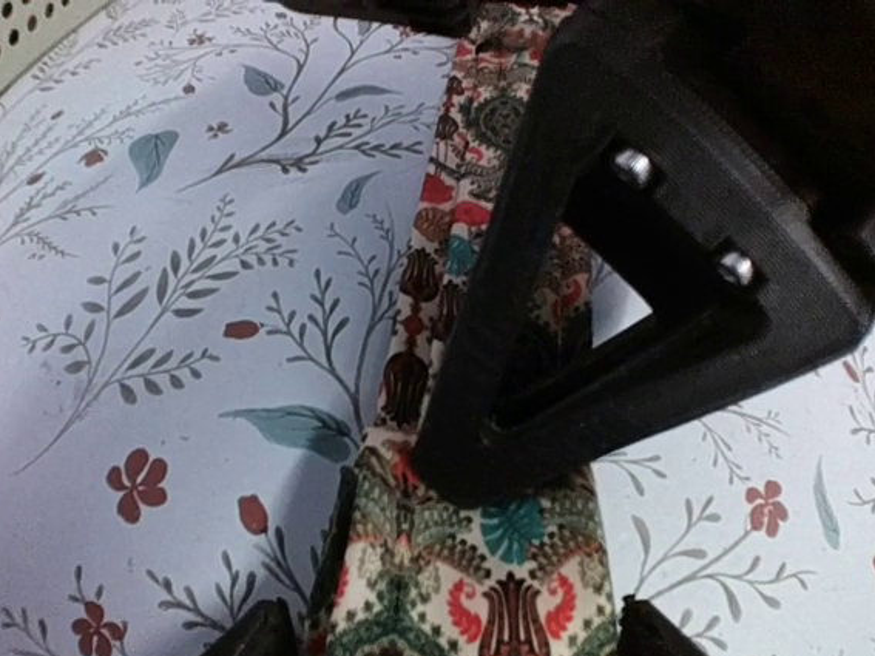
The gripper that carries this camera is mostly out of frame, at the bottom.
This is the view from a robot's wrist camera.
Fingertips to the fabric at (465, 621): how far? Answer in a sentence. The distance separating the fabric at (465, 621) from the fingertips is 1.4 cm.
